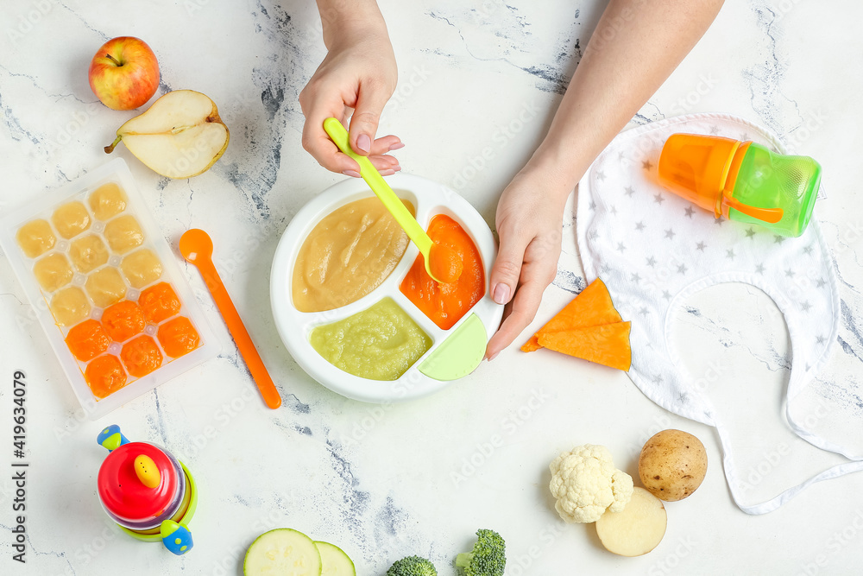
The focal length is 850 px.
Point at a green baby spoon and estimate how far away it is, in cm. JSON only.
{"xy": [429, 250], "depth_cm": 66.4}
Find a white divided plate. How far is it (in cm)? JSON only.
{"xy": [444, 343], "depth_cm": 67.0}
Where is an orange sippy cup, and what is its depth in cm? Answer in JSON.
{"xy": [742, 180], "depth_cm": 70.8}
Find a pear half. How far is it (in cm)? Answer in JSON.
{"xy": [176, 135], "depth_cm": 72.4}
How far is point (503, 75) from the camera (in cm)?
76.8
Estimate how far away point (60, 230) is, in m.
0.715
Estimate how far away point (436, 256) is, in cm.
66.2
